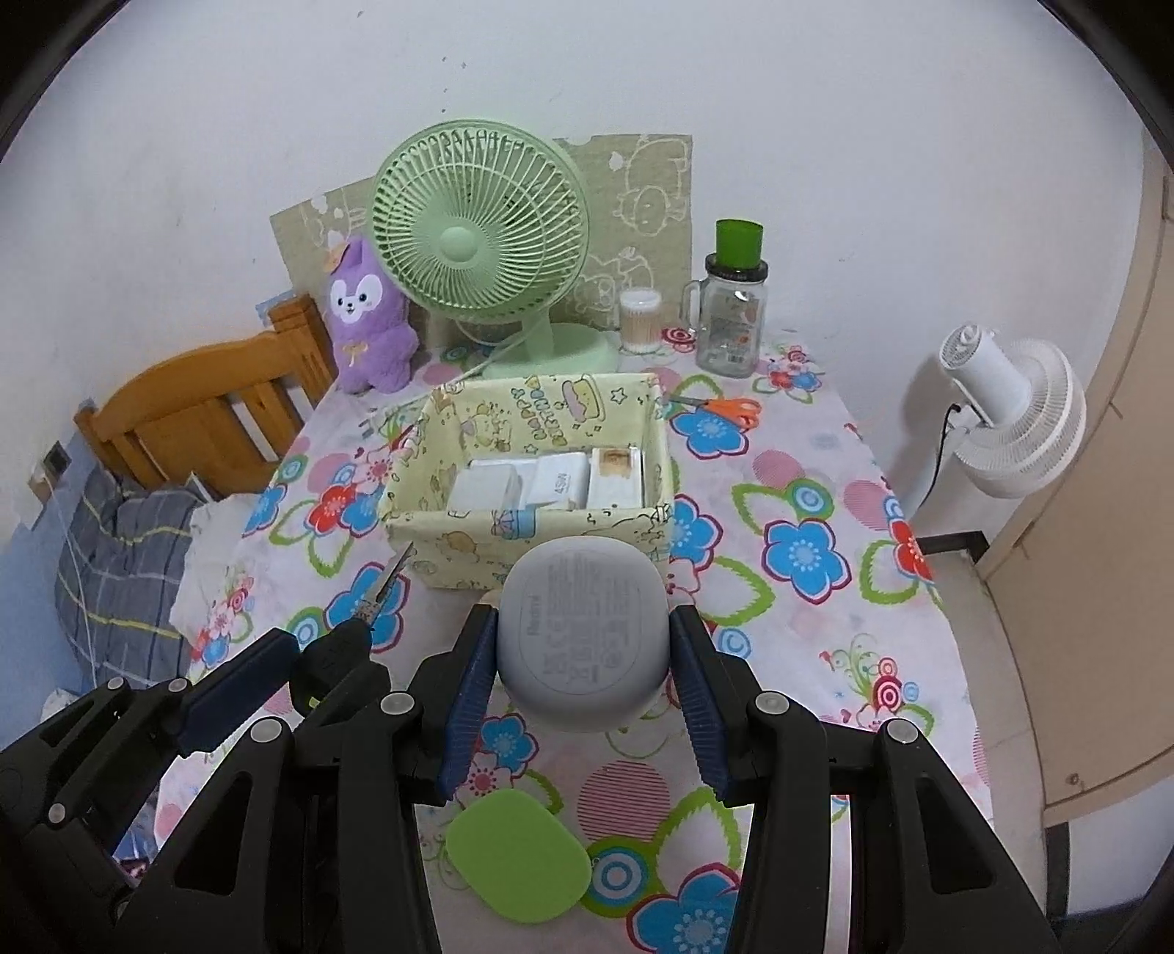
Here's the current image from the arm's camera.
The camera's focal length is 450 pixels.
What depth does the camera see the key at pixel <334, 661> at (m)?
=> About 0.125 m
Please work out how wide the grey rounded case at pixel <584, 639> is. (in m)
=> About 0.043 m
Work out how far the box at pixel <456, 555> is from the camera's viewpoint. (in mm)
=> About 309 mm
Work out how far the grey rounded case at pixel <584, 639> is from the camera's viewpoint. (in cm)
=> About 10.6 cm
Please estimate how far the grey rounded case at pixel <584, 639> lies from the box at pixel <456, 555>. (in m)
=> About 0.222 m
